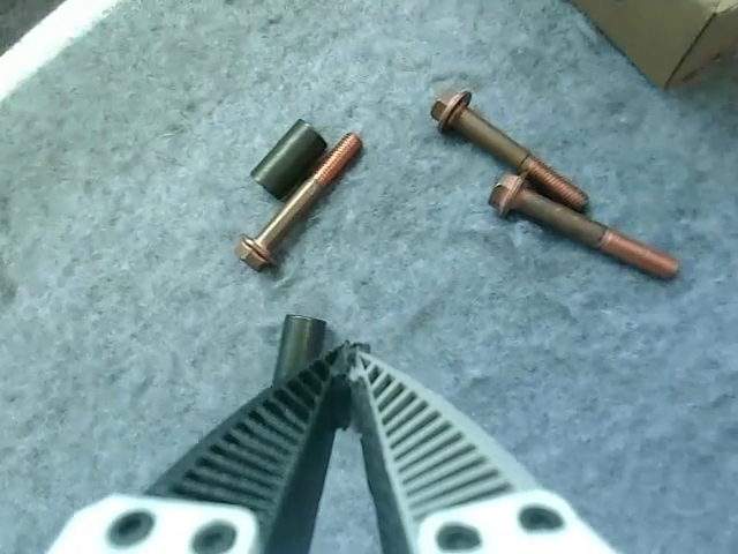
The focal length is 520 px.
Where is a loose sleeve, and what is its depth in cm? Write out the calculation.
Location: (290, 157)
Edges: (265, 189), (317, 131)
Span in pixels = √((317 - 265)² + (189 - 131)²) = 78 px
Physical span ≈ 3.5 cm
Depth = focal length × physical span / span in pixels = 520 × 3.5 / 78 = 23.3 cm
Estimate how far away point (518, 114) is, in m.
0.226
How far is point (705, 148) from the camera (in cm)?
20.6
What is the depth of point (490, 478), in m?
0.085
